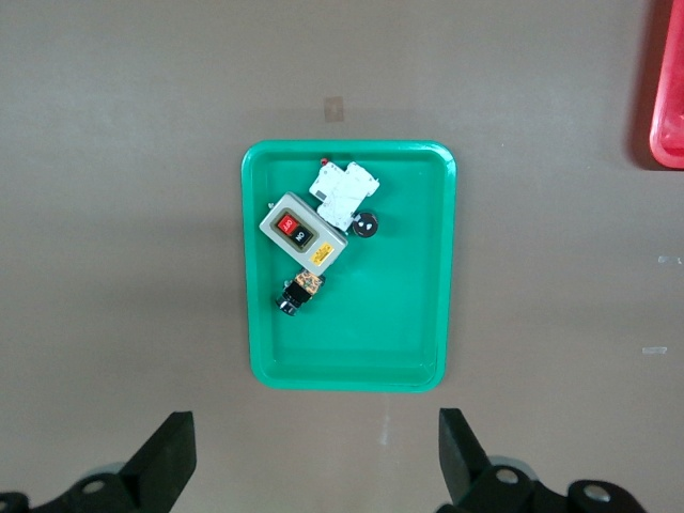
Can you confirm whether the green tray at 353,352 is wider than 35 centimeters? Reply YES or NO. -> NO.
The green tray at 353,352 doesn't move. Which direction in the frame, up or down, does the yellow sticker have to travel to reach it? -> Down.
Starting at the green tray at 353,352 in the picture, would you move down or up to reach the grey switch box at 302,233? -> Up.
